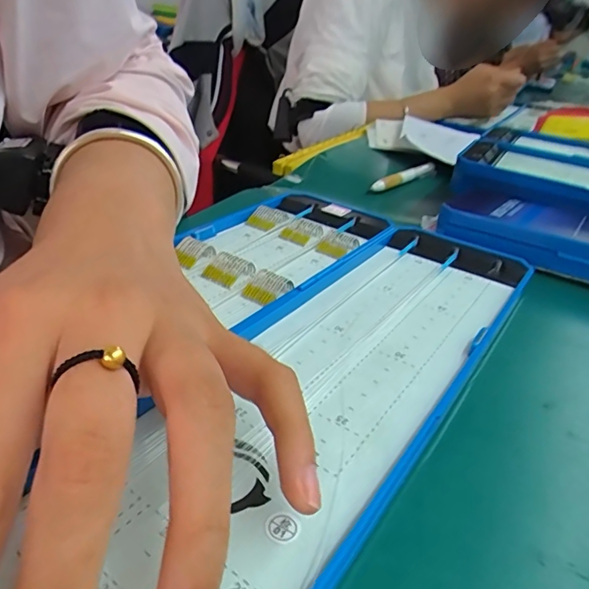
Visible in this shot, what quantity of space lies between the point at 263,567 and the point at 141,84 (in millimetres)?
295

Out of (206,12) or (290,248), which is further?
(206,12)

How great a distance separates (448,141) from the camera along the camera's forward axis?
0.63 m

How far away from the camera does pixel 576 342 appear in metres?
0.32

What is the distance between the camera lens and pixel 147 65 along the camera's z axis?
35.1 centimetres

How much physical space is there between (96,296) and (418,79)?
1002mm

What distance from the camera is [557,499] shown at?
0.41 m

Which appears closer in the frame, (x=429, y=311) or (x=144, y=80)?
(x=429, y=311)

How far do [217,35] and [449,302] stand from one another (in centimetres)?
88.5

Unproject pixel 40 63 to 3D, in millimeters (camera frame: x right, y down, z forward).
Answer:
(-138, -126, 271)

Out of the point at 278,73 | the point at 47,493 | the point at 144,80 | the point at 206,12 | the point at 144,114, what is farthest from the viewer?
the point at 278,73

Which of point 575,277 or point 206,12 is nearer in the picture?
point 575,277

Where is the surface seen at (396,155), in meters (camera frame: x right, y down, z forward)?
(0.116, -0.158, 0.569)

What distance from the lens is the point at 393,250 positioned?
31.1cm

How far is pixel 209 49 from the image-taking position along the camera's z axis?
0.95 m

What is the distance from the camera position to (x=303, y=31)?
2.885 ft

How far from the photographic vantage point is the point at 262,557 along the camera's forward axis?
132 millimetres

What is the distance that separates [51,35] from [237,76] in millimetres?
775

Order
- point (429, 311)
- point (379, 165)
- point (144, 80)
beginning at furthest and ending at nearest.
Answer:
point (379, 165), point (144, 80), point (429, 311)

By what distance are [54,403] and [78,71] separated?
0.24 m

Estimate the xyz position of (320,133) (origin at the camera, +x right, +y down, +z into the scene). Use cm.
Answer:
(4.3, -26.1, 81.0)

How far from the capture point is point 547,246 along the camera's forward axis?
308 millimetres
